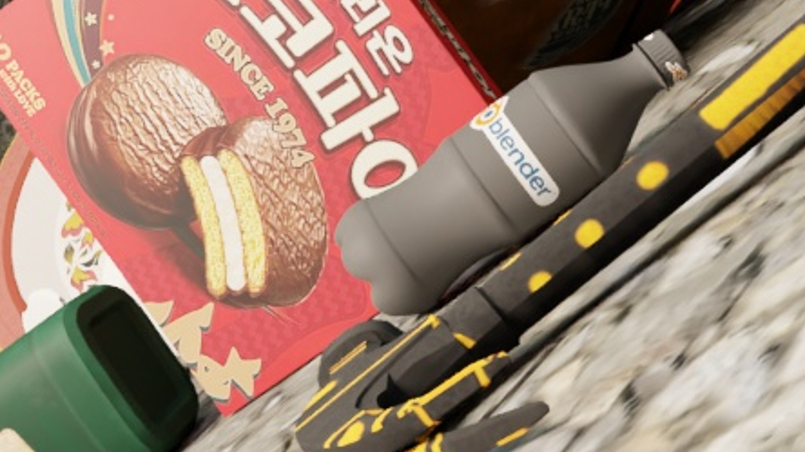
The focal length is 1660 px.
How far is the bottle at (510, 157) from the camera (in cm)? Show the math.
Opposite edges: (360, 280), (676, 49)
True size ≈ 11.0 cm
Size in the image = √((676 − 360)² + (280 − 49)²) = 391 px
Distance from the camera = focal length × true size ÷ size in the image = 1660 × 11.0 ÷ 391 = 46.7 cm
